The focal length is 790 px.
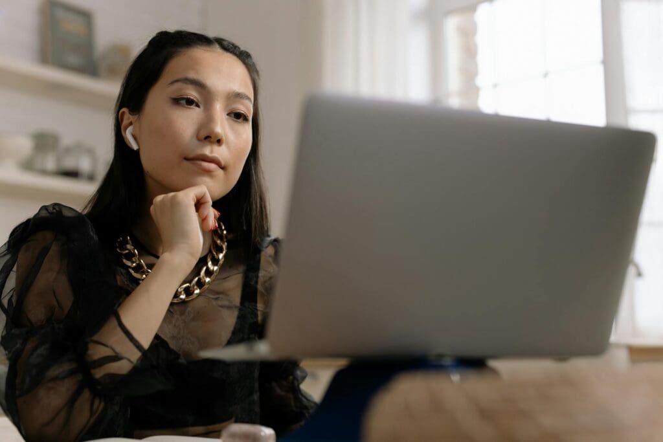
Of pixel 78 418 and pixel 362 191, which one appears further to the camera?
pixel 78 418

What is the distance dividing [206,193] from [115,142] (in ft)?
1.17

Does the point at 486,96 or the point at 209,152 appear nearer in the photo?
the point at 209,152

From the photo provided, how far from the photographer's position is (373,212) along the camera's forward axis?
731 mm

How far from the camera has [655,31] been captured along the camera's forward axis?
8.61ft

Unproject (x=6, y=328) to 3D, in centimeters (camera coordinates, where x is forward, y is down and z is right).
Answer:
(131, 18, -54)

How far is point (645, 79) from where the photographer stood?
8.61 feet

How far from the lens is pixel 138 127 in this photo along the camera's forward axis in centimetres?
155

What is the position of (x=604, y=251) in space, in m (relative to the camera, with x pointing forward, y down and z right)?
(0.85, 0.03, 0.29)

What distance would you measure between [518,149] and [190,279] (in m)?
0.86

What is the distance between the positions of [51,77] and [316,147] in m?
2.88

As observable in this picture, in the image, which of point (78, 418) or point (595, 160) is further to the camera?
point (78, 418)

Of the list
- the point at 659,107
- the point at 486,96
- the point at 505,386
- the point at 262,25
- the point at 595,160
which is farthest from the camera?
the point at 262,25

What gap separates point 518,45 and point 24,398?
249 cm

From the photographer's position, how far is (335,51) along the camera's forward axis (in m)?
3.34

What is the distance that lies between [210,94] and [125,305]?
474 mm

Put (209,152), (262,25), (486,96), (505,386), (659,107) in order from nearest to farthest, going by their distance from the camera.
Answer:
1. (505,386)
2. (209,152)
3. (659,107)
4. (486,96)
5. (262,25)

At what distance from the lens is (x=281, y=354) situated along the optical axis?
728mm

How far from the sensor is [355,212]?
2.38ft

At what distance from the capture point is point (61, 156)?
3396mm

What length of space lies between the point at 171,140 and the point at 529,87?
6.61 ft

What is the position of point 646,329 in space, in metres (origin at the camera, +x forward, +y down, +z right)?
(2.58, 0.35, 1.02)

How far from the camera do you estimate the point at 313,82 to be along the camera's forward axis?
3.42 metres
